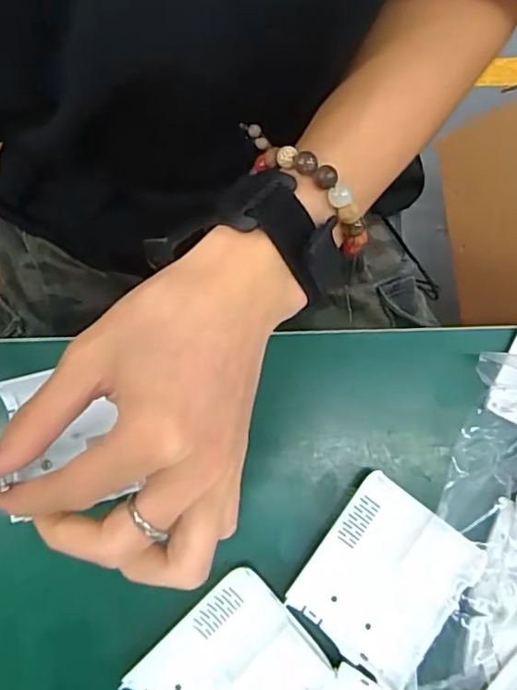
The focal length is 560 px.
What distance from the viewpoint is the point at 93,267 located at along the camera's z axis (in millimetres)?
467

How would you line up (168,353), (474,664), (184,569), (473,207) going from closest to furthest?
(168,353) < (184,569) < (474,664) < (473,207)

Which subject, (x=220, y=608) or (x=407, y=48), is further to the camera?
(x=220, y=608)

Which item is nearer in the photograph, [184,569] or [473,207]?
[184,569]

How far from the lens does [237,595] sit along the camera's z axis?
288 mm

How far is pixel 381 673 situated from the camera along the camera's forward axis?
0.906 ft

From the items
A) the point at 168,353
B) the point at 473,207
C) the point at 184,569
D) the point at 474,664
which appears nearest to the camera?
the point at 168,353

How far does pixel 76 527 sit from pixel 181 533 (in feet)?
0.130

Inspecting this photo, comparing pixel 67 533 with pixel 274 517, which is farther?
pixel 274 517

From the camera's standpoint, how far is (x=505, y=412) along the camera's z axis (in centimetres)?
29.0

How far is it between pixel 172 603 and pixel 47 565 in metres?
0.067

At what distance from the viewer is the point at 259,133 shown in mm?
266

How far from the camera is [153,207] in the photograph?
39.7 cm

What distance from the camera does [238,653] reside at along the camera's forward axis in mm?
287

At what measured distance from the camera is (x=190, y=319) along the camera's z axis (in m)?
0.204

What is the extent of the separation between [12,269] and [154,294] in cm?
31.4

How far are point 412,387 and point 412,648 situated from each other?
0.128m

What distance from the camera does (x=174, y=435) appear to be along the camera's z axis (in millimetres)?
184

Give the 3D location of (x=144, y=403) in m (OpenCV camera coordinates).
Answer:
(-0.038, 0.019, 0.190)

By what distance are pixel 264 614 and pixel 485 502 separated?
122 millimetres

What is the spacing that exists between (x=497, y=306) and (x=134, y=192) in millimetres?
559

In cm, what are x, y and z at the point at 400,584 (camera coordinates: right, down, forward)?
(7.1, 12.0, 28.5)

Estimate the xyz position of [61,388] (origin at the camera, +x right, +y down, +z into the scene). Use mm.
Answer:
(-74, 16, 212)
